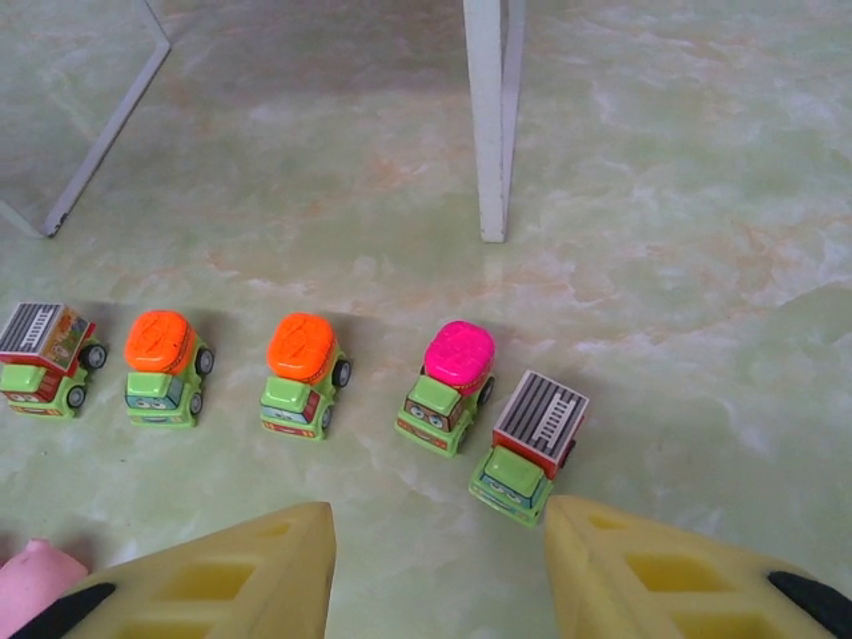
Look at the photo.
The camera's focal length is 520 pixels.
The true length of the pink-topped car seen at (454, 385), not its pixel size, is 5.4 cm.
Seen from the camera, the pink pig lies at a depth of 19.9 cm.
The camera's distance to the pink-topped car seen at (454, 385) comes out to 20.9 cm.
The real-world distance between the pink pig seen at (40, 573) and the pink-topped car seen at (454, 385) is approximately 17.6 cm.
